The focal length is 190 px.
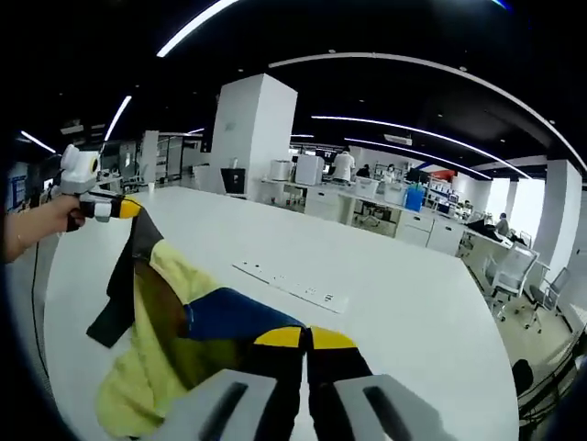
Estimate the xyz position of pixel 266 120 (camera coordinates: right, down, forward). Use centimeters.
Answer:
(-56.2, -179.7, 259.4)

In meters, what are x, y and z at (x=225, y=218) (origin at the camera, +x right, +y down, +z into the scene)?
(-0.350, -0.082, 0.826)

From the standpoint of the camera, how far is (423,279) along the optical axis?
508 millimetres

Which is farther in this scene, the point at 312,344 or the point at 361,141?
the point at 361,141

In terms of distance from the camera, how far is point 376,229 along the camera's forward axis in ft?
12.519

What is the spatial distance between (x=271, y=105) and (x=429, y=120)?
3.364 metres

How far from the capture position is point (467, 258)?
2700mm

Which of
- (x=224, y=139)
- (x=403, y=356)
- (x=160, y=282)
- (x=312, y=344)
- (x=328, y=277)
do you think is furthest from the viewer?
(x=224, y=139)

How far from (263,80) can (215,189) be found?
190.9cm

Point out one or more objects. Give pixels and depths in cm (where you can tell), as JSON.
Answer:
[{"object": "white tabletop", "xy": [384, 321], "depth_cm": 34.0}, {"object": "flat white strip", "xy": [290, 288], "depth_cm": 41.6}, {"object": "garment", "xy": [174, 341]}]

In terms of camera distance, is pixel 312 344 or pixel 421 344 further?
pixel 421 344

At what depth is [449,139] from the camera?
3286 millimetres

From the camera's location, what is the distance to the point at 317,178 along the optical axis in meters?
2.454

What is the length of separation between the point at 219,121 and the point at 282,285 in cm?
336.5

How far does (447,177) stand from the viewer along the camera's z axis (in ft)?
15.546

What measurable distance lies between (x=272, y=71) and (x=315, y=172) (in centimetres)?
190.8

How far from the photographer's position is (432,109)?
2489 mm

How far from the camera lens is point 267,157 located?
290.3cm
